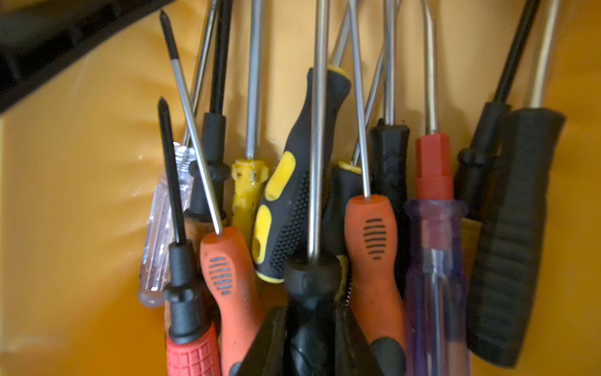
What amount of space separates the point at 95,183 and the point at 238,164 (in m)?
0.053

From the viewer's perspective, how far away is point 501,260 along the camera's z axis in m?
0.076

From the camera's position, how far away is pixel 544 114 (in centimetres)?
7.3

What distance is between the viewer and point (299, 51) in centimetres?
10.5

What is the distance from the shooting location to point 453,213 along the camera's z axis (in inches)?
3.31

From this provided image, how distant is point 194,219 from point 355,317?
7.2cm

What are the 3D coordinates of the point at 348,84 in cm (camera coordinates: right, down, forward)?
(1.8, -3.6, 9.1)

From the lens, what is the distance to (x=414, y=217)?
3.53 inches

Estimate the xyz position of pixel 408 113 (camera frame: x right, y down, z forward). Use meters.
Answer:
(0.046, -0.030, 0.105)

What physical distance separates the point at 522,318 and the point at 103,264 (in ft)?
0.490

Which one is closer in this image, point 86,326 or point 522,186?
point 522,186

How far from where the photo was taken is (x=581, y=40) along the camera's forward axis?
7.7 cm

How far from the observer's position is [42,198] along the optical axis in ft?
0.264

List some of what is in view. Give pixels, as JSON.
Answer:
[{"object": "black-handled screwdriver", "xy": [312, 301]}]

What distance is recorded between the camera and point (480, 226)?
8.9 cm

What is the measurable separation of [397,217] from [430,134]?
0.034 meters

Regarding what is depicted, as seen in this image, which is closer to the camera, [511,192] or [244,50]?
[511,192]
